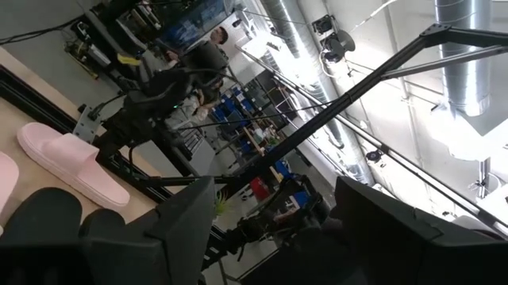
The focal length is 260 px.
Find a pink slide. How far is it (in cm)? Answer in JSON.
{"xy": [62, 153], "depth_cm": 49.9}
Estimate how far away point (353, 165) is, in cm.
511.7
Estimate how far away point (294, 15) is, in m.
4.37
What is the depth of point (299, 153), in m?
5.25
